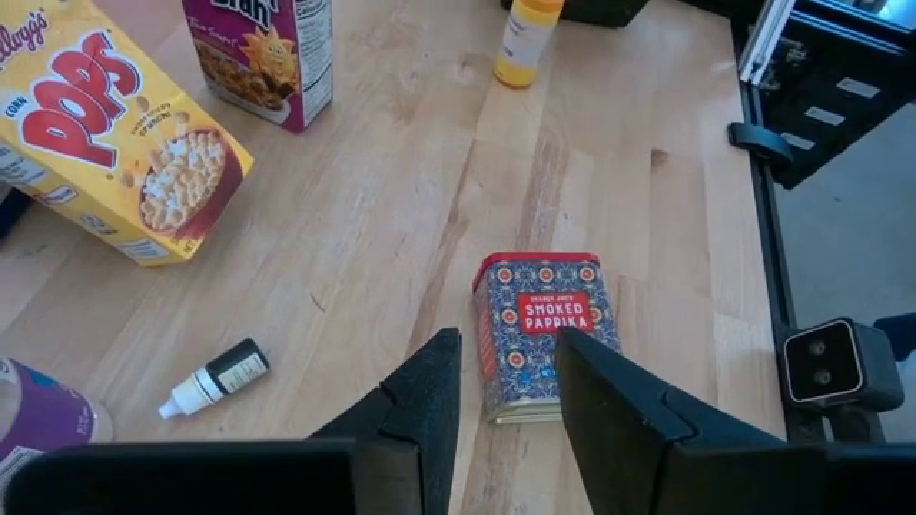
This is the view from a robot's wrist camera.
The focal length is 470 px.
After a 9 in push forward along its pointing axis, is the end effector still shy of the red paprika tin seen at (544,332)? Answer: No.
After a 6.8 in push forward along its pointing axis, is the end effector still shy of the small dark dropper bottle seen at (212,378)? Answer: No.
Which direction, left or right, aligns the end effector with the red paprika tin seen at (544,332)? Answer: Right.
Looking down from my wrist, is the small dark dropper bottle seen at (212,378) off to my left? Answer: Yes.
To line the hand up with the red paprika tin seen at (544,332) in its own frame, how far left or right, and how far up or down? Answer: 1.2 in to the right, then 2.2 in down.
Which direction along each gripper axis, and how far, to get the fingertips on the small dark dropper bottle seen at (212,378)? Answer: 4.9 in to the left, then 2.6 in down, then 3.3 in forward.
